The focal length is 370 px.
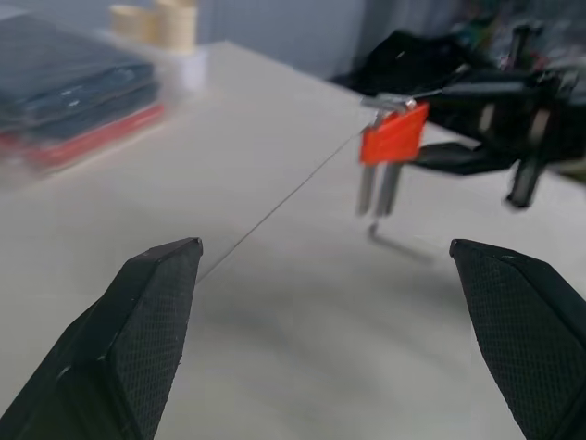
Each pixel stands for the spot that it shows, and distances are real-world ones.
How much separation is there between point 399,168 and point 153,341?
0.528ft

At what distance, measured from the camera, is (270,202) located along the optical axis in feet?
1.217

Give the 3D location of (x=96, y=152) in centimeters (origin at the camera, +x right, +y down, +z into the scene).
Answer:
(-20.3, -7.0, 37.5)

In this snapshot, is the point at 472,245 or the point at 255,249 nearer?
the point at 472,245

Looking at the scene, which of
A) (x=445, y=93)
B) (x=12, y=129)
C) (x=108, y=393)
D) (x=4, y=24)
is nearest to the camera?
(x=108, y=393)

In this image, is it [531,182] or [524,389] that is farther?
[531,182]

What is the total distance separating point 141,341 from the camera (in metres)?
0.064

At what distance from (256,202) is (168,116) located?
19.5cm

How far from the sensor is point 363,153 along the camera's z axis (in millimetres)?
164

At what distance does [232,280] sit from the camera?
0.284m

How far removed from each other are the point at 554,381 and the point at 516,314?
1.4 centimetres

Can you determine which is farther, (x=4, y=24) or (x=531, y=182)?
(x=4, y=24)

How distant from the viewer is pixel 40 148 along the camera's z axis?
0.323 meters

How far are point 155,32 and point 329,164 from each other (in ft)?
0.949

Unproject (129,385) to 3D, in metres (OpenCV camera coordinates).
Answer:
(-0.027, 0.028, 0.060)

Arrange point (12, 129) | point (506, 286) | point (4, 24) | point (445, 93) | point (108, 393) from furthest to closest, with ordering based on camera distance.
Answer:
point (4, 24) > point (12, 129) > point (445, 93) > point (506, 286) > point (108, 393)

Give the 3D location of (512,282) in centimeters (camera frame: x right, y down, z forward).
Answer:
(4.6, 1.3, 7.5)

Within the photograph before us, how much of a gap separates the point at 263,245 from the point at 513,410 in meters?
0.260

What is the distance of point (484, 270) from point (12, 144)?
382 mm

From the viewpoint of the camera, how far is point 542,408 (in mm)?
65

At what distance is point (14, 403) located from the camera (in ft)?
0.176

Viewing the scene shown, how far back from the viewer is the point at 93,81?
1.197ft

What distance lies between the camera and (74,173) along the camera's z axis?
0.342 m
